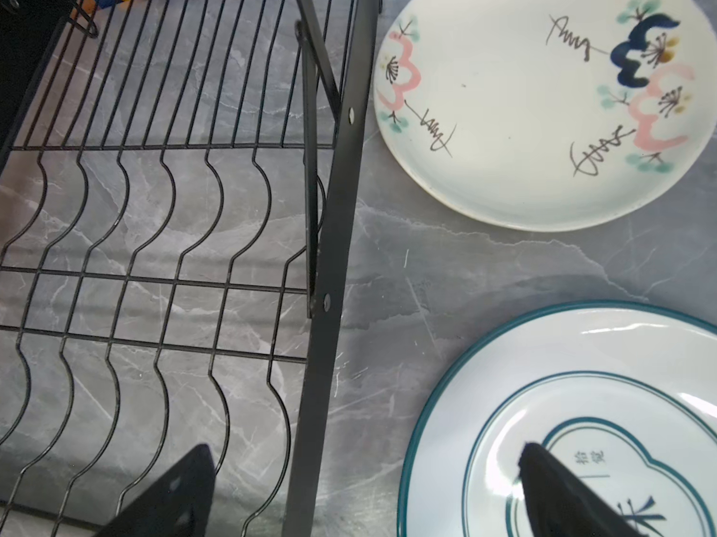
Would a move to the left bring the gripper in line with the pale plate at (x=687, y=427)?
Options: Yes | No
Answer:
No
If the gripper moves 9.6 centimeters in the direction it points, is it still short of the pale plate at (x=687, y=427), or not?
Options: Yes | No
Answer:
No
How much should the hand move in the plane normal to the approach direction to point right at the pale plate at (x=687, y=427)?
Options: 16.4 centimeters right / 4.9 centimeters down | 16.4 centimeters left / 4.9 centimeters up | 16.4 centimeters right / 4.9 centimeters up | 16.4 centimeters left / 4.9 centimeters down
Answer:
16.4 centimeters right / 4.9 centimeters down
